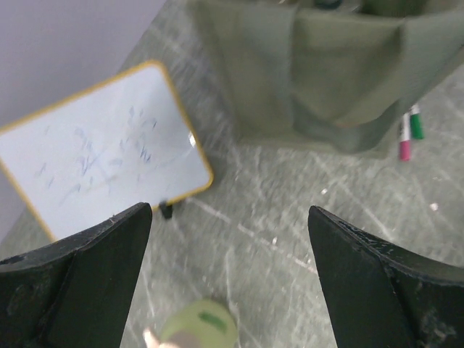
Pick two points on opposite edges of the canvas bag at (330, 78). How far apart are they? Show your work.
Actual size ≈ 21.4 cm
Opposite edges: (219, 78), (443, 78)
Size in the image = 443 - 219 = 224 px
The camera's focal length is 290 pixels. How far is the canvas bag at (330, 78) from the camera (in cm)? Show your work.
Depth = focal length * actual size / size in the image = 290 * 21.4 / 224 = 27.7 cm
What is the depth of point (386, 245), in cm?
9.3
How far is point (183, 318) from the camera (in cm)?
33.7
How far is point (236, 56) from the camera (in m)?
0.277
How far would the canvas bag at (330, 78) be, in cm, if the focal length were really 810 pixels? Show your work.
Depth = focal length * actual size / size in the image = 810 * 21.4 / 224 = 77.4 cm
